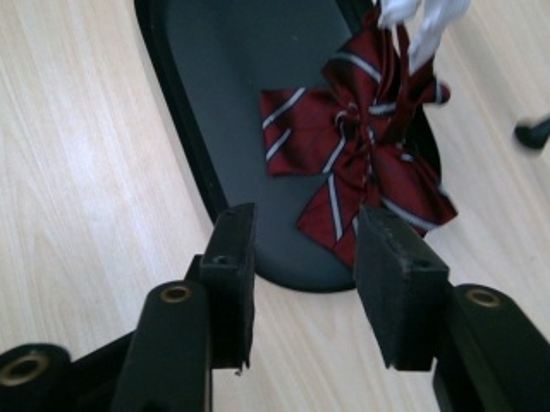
The bow at pixel [361, 163] is at a depth of 25 centimeters.
The spot at [198, 249] is at a depth of 27 centimeters.
The spot at [74, 339] is at a depth of 26 centimeters.
